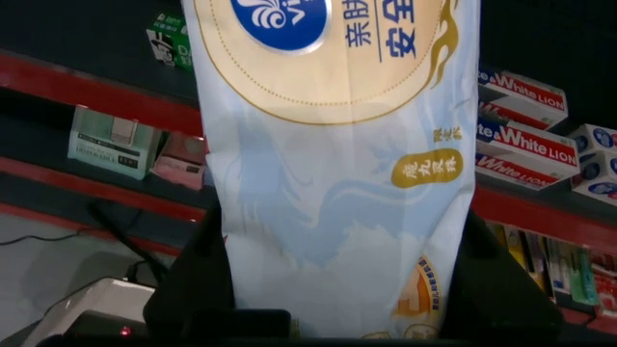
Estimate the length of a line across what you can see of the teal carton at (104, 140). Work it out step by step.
True span ≈ 17.9 cm
Edge pixels: (71, 131), (154, 156)
Apparent span = √((154 − 71)² + (156 − 131)²) = 87 px
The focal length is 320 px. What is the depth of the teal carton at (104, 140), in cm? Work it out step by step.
Depth = focal length × true span / apparent span = 320 × 17.9 / 87 = 65.8 cm
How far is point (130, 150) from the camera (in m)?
0.700
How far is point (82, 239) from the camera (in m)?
1.127
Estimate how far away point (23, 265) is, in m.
1.083
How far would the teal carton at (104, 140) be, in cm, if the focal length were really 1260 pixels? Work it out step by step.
Depth = focal length × true span / apparent span = 1260 × 17.9 / 87 = 259.2 cm
